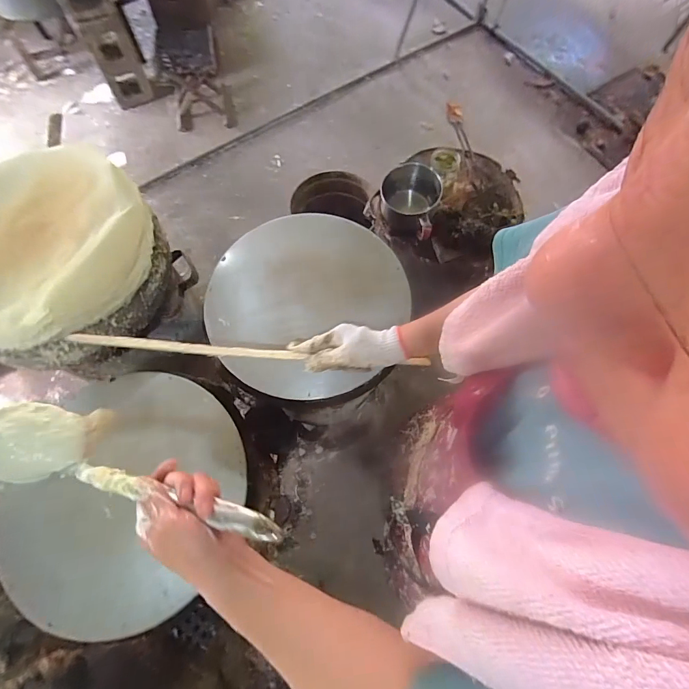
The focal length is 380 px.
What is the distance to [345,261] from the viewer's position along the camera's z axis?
0.78 metres

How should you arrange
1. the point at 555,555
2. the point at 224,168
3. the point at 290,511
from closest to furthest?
the point at 555,555 → the point at 290,511 → the point at 224,168

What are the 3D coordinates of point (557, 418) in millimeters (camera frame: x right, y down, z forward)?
(140, 48, 249)

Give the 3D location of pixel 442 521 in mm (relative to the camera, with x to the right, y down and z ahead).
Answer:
(67, 121, 260)

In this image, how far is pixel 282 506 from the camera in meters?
1.34

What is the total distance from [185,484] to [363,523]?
108.8 centimetres

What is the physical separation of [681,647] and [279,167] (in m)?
2.07

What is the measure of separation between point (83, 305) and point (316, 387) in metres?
0.41

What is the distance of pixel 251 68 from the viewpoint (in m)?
2.22

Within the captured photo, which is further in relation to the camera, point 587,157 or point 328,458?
point 587,157

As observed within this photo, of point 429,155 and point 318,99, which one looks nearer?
point 429,155

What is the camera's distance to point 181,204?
5.855ft

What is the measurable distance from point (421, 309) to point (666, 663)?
0.78 meters

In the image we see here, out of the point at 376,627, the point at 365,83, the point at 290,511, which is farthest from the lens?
the point at 365,83

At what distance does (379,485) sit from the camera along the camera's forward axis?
1.38 metres

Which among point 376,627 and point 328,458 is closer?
point 376,627

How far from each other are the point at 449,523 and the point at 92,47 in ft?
8.67

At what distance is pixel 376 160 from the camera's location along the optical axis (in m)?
1.99

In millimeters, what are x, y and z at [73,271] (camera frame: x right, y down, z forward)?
(-435, -118, 609)

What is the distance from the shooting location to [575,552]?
19.6 centimetres

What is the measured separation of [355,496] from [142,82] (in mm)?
2423

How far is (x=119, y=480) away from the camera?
0.39 metres

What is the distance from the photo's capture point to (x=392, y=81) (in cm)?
211.4
